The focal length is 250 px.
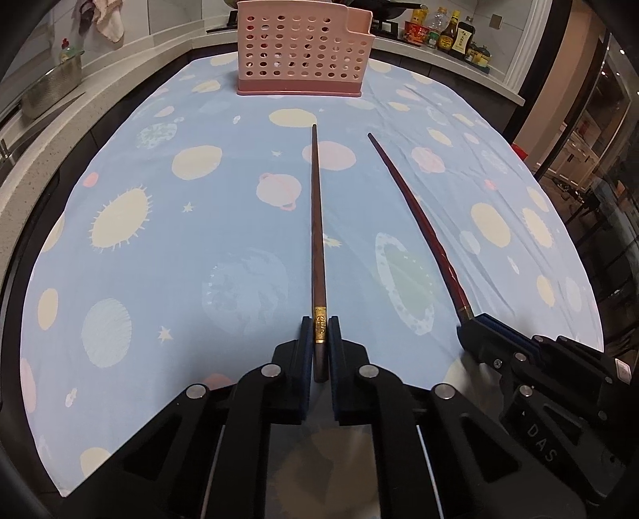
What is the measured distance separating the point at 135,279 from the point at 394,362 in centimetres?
16.8

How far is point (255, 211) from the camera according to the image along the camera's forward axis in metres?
0.166

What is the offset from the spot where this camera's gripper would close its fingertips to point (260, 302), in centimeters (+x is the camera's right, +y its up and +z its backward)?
(-3.3, 1.0, -0.3)

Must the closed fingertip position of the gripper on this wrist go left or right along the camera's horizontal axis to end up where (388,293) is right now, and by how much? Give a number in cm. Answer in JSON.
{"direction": "right", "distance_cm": 4.2}

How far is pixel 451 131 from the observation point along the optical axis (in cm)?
29.4

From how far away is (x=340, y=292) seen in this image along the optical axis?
14.2 cm

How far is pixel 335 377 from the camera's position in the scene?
0.080 meters

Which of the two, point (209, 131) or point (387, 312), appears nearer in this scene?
point (387, 312)

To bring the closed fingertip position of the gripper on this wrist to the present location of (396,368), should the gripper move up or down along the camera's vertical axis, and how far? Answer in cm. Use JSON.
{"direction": "down", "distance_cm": 2.6}

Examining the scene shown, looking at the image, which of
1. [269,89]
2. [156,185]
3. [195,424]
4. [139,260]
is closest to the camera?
[195,424]

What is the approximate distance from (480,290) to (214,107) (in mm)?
346

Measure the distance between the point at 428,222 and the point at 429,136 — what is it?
16.4cm

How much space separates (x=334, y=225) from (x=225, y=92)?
0.281 meters

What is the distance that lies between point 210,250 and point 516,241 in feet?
0.900

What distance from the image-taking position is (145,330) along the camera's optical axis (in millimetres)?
113

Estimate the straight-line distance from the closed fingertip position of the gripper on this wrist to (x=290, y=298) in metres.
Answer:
0.022

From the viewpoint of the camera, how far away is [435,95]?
0.391m

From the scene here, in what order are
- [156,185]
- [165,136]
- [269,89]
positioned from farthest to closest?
[269,89], [165,136], [156,185]

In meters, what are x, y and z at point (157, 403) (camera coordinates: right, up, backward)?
(-0.088, -0.078, -0.093)

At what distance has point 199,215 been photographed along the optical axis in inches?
6.25

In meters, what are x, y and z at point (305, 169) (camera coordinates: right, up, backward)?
(-0.012, 0.074, -0.195)

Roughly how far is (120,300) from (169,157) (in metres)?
0.142

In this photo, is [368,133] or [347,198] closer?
[347,198]

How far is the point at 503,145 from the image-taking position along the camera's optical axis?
0.326 meters

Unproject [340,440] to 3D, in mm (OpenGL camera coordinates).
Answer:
(10, -91, -99)

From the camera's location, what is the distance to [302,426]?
0.332 feet

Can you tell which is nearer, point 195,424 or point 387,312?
point 195,424
